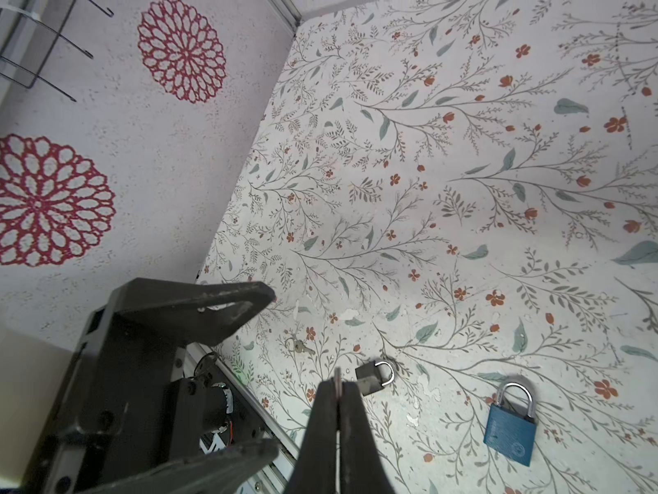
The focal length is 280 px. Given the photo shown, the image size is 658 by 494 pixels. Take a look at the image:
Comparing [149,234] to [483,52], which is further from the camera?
[149,234]

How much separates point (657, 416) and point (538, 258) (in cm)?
13.9

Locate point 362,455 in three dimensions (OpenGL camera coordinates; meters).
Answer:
(0.008, -0.045, -0.064)

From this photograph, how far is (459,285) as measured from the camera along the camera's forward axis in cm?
31.6

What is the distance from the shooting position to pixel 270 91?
0.73 metres

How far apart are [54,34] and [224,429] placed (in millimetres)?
630

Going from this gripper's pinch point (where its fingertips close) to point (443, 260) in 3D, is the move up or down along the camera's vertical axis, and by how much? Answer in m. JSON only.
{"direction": "up", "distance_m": 0.033}

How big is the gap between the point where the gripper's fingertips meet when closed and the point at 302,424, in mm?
355

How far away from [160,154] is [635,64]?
74.6cm

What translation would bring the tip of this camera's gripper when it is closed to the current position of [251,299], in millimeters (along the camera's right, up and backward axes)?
(-45, 21, -61)

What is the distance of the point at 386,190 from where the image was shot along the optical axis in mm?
404

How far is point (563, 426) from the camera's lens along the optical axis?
0.24m

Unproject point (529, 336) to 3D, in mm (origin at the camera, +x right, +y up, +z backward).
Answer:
(200, -83, -268)

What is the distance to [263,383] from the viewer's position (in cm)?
45.5

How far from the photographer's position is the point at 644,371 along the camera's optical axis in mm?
219

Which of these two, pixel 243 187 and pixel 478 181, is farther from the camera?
pixel 243 187

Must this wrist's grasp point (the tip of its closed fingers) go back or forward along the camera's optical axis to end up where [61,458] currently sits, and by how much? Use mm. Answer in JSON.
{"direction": "forward", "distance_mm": 29}

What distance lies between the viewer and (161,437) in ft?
0.52

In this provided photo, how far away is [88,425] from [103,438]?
1.1 cm

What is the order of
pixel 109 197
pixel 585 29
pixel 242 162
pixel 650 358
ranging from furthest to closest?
1. pixel 242 162
2. pixel 109 197
3. pixel 585 29
4. pixel 650 358

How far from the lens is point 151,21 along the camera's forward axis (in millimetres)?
524

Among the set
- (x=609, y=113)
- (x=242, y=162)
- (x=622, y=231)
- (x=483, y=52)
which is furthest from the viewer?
(x=242, y=162)

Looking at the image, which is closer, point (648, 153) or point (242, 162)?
point (648, 153)

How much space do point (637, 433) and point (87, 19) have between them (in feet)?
2.79

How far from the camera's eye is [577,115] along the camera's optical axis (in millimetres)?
285

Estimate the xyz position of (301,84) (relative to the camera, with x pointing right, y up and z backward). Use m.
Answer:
(-0.059, 0.329, -0.593)

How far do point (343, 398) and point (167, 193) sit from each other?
670mm
